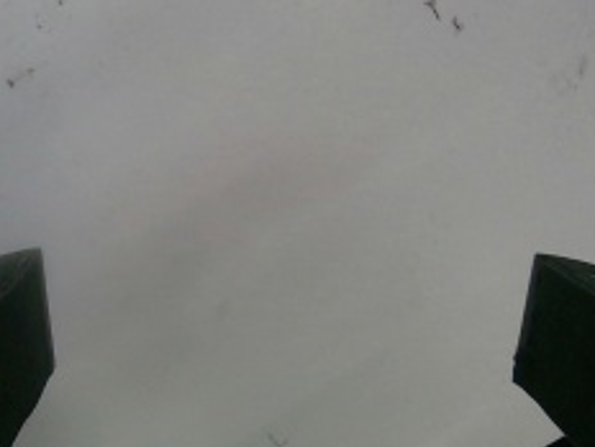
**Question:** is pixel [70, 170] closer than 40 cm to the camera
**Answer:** yes

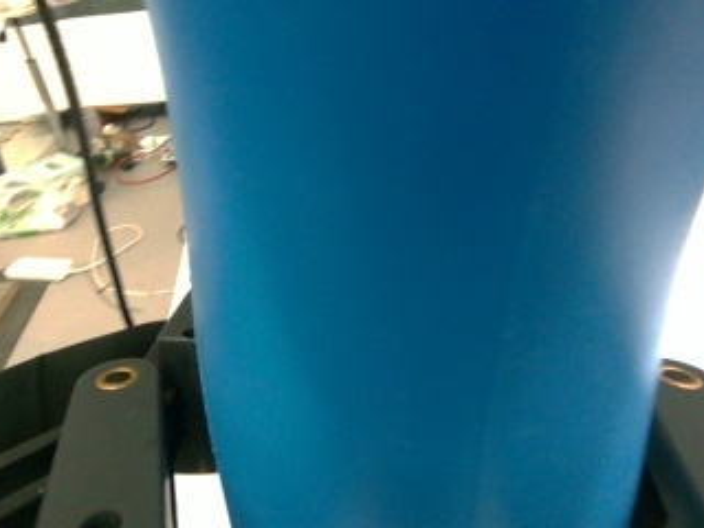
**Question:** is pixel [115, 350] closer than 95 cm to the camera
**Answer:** yes

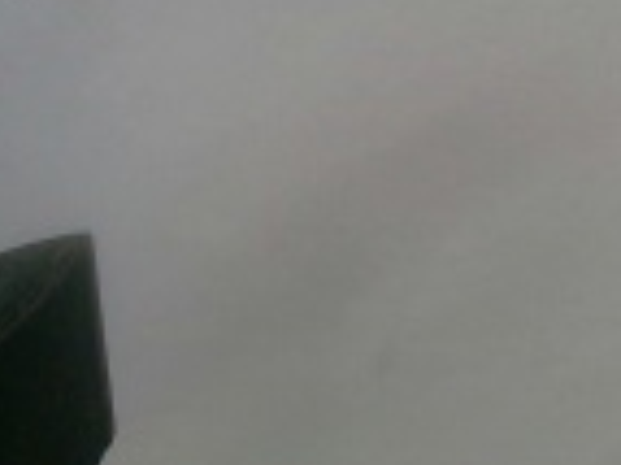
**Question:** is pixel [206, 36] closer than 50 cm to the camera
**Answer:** yes

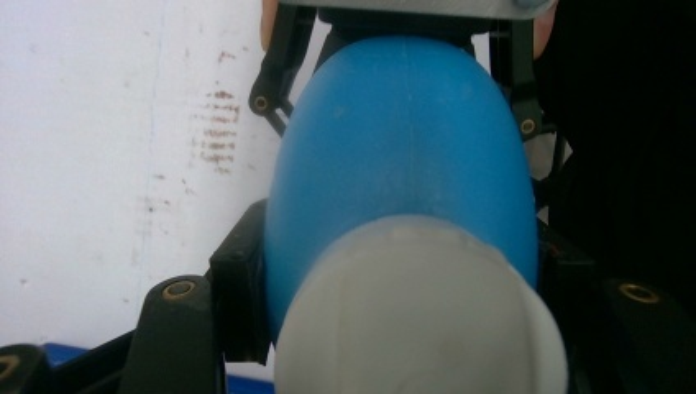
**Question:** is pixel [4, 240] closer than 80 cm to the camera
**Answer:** yes

